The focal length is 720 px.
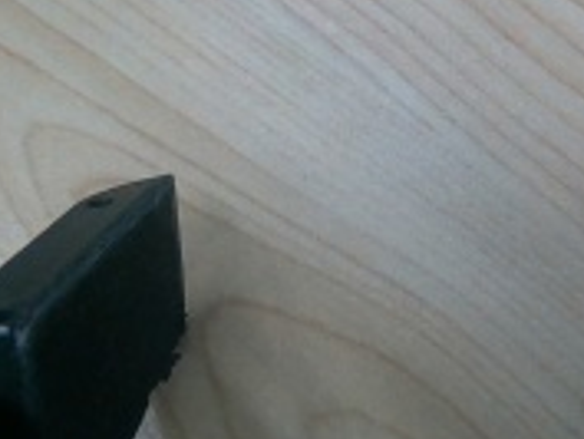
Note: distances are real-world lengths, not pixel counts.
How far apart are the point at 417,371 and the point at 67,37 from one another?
0.278ft

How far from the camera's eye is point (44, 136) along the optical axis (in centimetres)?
12.4

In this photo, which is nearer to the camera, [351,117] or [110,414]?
[110,414]

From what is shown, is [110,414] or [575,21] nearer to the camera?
[110,414]

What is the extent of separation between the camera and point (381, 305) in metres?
0.10

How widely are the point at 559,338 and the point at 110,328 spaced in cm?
6.0

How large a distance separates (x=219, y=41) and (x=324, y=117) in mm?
25

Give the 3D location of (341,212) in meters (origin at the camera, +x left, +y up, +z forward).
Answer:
(-0.008, 0.001, 0.110)

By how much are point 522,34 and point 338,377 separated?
67mm

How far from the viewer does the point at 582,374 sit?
9.5 cm

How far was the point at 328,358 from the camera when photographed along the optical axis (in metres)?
0.10

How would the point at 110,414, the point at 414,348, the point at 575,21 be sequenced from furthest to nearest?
the point at 575,21 > the point at 414,348 > the point at 110,414

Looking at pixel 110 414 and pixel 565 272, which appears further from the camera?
pixel 565 272

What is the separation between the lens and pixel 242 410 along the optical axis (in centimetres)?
10.0

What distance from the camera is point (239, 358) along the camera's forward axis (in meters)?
0.10

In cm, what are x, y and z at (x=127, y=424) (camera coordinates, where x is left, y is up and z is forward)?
(1.7, -2.2, 8.1)

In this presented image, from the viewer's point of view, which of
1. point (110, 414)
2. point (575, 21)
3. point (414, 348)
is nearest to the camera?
point (110, 414)

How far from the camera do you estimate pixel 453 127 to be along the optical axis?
11.4cm

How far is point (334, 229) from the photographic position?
0.11 m

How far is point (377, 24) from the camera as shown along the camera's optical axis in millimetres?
125

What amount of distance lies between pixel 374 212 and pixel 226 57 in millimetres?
40

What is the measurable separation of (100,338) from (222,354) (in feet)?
0.10

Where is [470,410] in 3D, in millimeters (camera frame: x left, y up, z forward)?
(-24, -26, 95)
